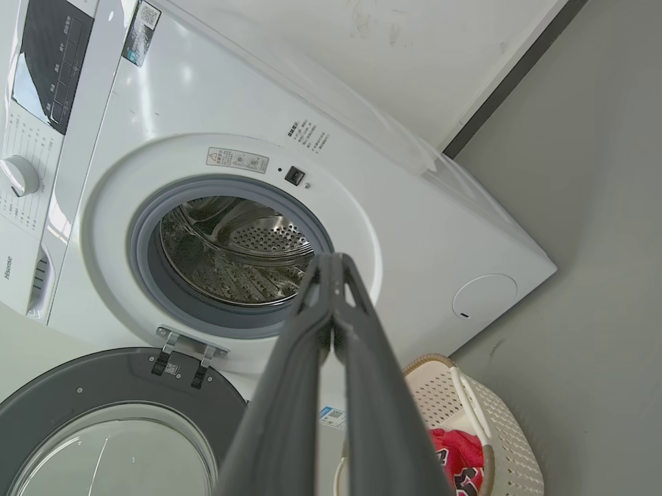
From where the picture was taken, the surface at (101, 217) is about 503mm away.
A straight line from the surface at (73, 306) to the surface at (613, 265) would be 894mm long.
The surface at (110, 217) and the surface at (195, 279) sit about 220mm from each other.
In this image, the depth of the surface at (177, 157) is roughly 452mm.
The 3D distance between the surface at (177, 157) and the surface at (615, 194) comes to 699mm.
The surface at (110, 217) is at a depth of 505mm.
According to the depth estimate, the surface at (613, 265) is 522mm from the camera.
